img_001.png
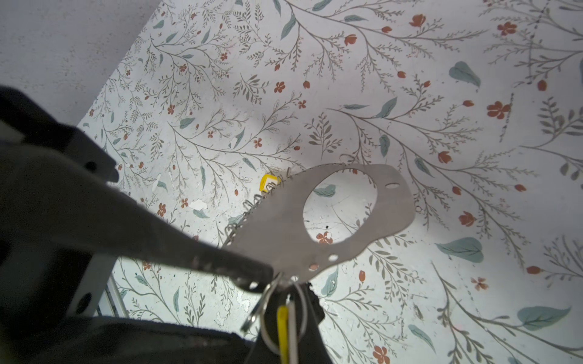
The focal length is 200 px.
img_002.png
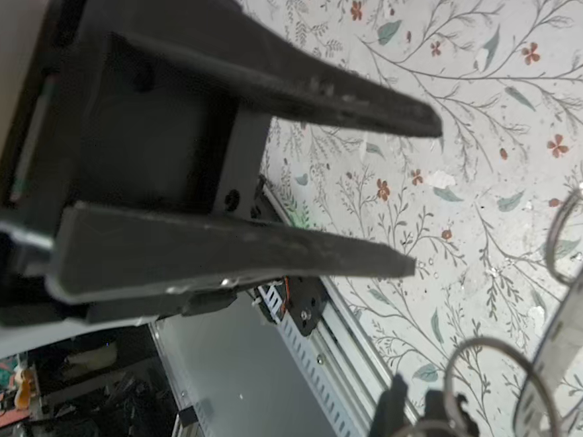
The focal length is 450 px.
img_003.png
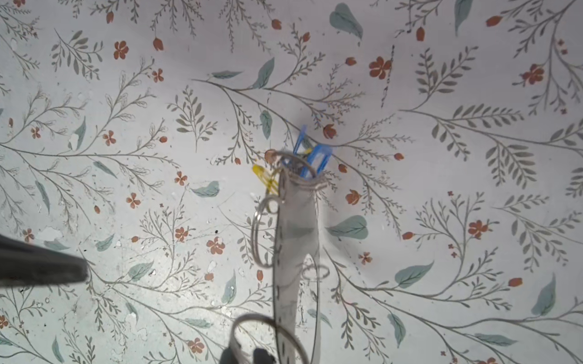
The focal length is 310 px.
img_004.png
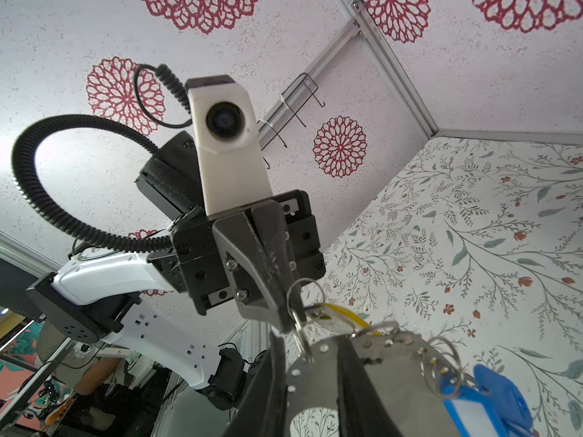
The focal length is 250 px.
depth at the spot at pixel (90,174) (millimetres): 672
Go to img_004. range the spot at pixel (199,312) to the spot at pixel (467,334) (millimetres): 353
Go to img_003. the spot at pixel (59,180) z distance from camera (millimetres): 283
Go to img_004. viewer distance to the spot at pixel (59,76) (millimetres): 599
